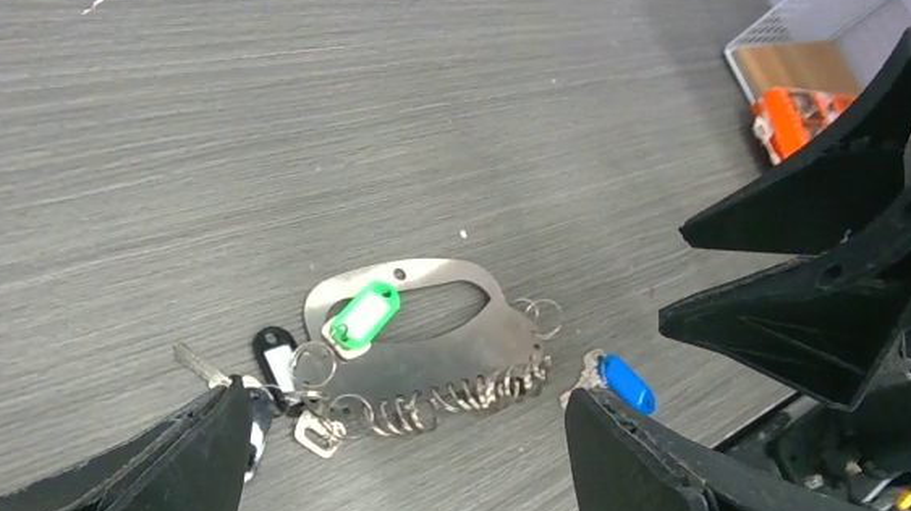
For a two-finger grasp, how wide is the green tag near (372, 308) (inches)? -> In reality, the green tag near (372, 308) is 0.9 inches wide.
